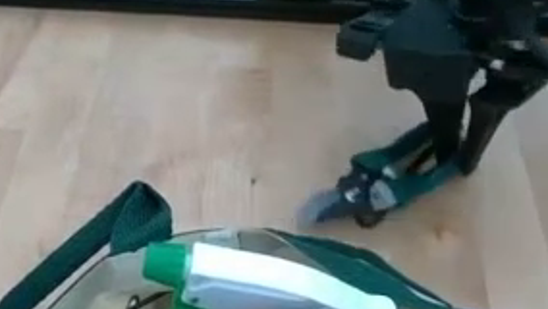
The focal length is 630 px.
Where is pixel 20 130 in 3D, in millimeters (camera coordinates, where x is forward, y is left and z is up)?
(468, 197, 19)

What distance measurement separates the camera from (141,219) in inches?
9.54

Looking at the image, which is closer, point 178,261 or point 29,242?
point 178,261

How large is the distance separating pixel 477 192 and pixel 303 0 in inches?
9.10

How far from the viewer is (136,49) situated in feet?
1.788

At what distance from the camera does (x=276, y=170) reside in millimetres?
466

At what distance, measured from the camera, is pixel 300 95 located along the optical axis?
1.714ft

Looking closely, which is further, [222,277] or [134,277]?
[134,277]

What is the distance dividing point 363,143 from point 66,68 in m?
0.252

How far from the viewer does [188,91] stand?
515 millimetres

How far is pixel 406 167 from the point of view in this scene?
0.442 metres

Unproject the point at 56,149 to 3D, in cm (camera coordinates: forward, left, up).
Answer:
(45.8, 16.4, 0.4)

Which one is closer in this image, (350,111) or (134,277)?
(134,277)

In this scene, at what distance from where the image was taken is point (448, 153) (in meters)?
0.443

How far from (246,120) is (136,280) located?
269 millimetres

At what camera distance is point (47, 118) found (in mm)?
479

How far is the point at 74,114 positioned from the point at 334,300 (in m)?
0.330
